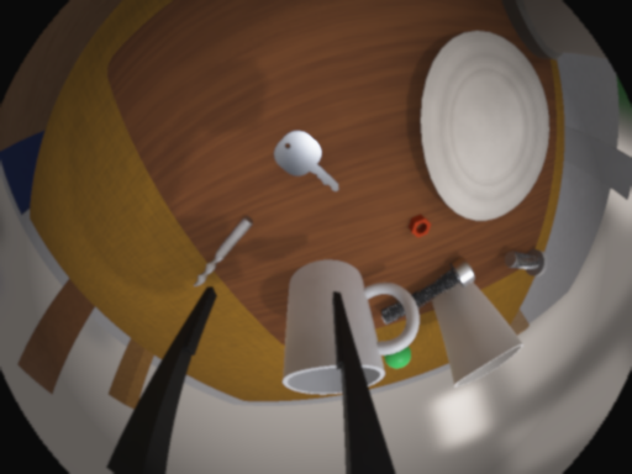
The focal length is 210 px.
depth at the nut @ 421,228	17 cm.
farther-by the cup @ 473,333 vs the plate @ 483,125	4 cm.
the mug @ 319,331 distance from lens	13 cm.
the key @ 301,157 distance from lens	13 cm.
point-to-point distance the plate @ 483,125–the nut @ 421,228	10 cm.
